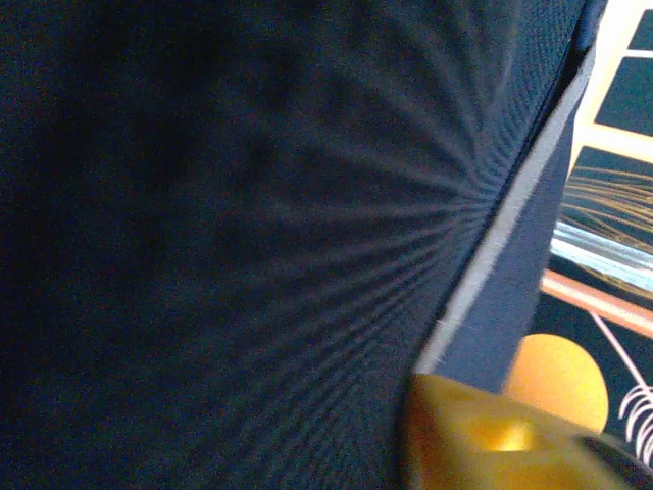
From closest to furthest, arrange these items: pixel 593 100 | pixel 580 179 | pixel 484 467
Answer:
pixel 484 467 < pixel 593 100 < pixel 580 179

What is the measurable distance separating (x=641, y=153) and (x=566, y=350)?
1.109 feet

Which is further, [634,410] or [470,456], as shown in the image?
[634,410]

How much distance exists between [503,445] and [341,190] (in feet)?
0.18

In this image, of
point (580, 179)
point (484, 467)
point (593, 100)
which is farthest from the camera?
point (580, 179)

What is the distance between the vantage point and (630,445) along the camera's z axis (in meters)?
0.61

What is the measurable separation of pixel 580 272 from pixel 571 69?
0.69 metres

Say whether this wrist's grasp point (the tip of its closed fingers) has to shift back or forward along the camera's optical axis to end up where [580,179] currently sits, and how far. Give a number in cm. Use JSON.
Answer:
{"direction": "forward", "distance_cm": 52.1}

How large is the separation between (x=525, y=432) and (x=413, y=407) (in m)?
0.03

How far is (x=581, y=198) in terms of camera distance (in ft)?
2.13

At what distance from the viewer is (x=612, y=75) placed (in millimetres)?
450

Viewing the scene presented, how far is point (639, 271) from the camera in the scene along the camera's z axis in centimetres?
68.6

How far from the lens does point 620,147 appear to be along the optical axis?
0.53m

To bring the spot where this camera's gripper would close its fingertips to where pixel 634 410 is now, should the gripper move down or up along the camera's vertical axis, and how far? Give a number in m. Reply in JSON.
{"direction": "down", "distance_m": 0.221}

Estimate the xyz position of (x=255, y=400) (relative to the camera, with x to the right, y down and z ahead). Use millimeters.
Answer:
(-10, 23, 59)

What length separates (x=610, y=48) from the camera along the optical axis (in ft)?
1.40

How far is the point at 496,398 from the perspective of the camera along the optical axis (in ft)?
0.26

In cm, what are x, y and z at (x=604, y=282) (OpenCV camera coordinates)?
(49.5, 6.2, 70.7)

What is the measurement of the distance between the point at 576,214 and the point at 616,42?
339 mm

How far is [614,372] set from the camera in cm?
65.1

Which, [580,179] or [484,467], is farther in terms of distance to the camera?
[580,179]

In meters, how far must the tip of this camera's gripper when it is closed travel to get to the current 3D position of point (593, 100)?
0.56

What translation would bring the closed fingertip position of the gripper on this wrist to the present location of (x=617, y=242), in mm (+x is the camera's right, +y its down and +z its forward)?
(508, -43, 600)

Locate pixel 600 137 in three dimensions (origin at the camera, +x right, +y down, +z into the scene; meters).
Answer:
(0.367, -0.146, 0.531)

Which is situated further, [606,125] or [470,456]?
[606,125]

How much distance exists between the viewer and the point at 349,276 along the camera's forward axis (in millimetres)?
69

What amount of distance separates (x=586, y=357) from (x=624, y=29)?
50.1 cm
